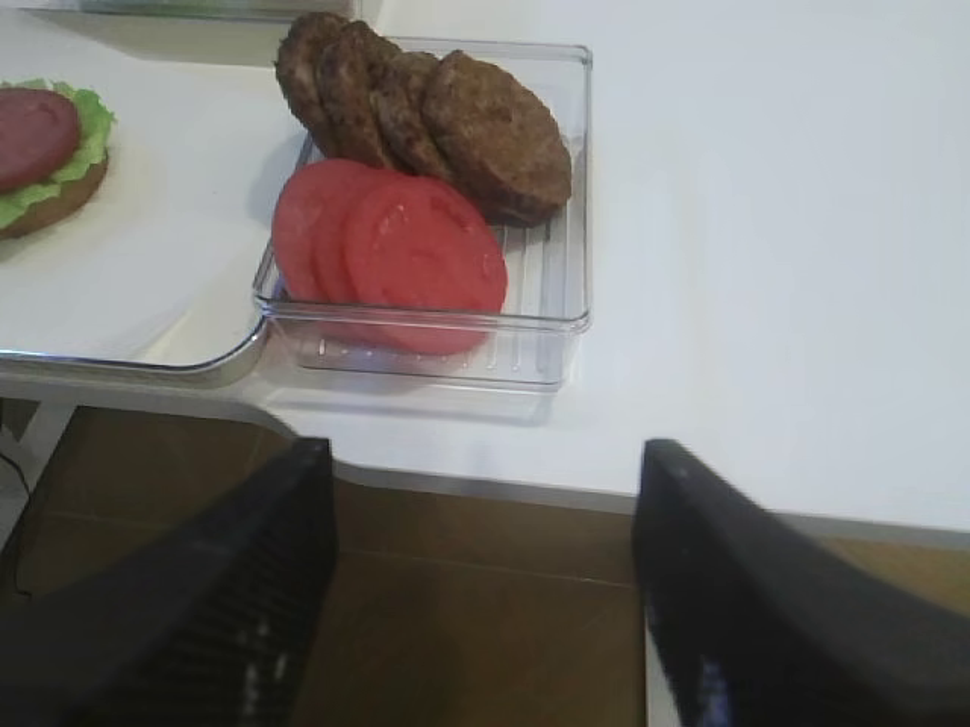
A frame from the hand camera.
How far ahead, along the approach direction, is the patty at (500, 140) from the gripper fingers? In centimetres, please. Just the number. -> 27.1
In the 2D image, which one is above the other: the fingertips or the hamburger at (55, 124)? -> the hamburger at (55, 124)
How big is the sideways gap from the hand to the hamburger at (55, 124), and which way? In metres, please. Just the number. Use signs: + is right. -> -0.217
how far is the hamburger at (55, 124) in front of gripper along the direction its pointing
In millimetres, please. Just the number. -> 288
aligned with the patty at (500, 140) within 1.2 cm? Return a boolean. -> false
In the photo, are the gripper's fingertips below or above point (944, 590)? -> above
